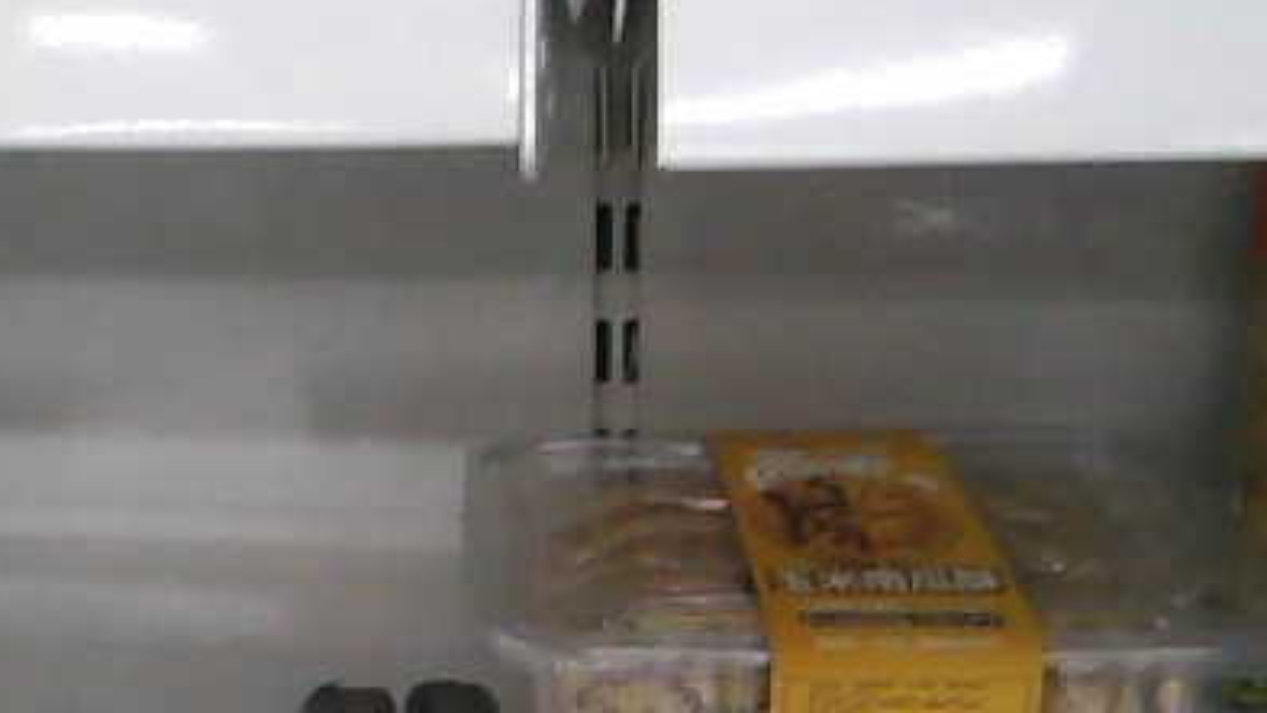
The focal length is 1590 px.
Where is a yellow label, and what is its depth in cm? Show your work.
Location: (865, 646)
Opposite edges: (772, 658), (1038, 632)
Span in the image = √((1038 − 772)² + (658 − 632)²) = 267 px
Physical span ≈ 7.2 cm
Distance = focal length × physical span / span in the image = 1590 × 7.2 / 267 = 42.9 cm
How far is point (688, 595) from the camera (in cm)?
46.7
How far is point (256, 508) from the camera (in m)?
0.697
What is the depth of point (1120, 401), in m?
0.618
